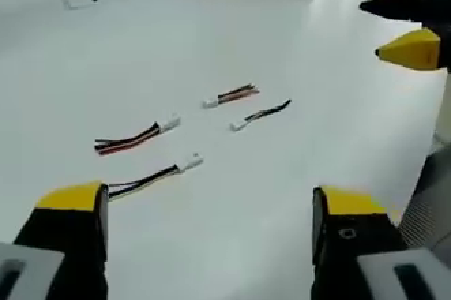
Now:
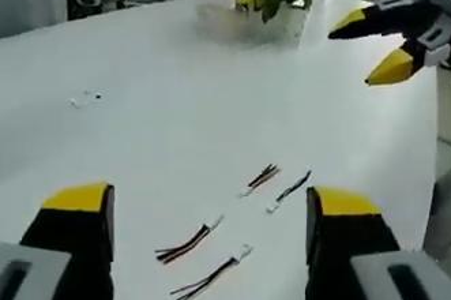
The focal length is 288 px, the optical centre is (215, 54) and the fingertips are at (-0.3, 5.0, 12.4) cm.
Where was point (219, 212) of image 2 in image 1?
[176, 114]
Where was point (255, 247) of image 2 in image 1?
[206, 160]
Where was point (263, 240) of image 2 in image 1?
[219, 156]
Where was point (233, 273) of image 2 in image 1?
[173, 180]
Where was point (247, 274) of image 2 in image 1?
[190, 185]
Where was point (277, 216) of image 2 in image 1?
[241, 135]
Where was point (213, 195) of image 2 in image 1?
[176, 100]
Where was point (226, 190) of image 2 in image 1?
[191, 98]
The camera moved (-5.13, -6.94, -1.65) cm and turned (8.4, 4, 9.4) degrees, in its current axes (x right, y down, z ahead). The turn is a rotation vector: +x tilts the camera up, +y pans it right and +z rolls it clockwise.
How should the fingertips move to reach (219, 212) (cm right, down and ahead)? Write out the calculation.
Same point in image 1: (176, 114)
Lens distortion: large, but it mostly cancels out here
With the camera's turn undone = (176, 114) rotated by (-8.4, -4, -9.4) degrees = (168, 168)
Shift in x = 168 − 219 = -51 px
Pixels from centre = 168 − 215 = -47 px
Depth = (focal length × move right − pixels from centre × move ahead) ÷ shift = (288 × (-5.13) − (-47) × (-1.65)) ÷ (-51) = (-1477.44 − 77.55) ÷ (-51) = -1554.99 ÷ (-51) = 30.5 cm
Right of the camera ≈ 0.5 cm
Down from the camera ≈ 18.7 cm
Offset = (right, down, depth) − fingertips = (0.5, 18.7, 30.5) − (-0.3, 5.0, 12.4) = (0.8, 13.7, 18.1) cm
Between the fingers? no
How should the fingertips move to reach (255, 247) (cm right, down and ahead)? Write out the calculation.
Same point in image 1: (206, 160)
Lens distortion: too large to triangulate
Estimated depth ≈ 26.1 cm
Right of the camera ≈ 4.3 cm
Down from the camera ≈ 21.1 cm
Offset = (right, down, depth) − fingertips = (4.3, 21.1, 26.1) − (-0.3, 5.0, 12.4) = (4.6, 16.1, 13.7) cm
Between the fingers? no
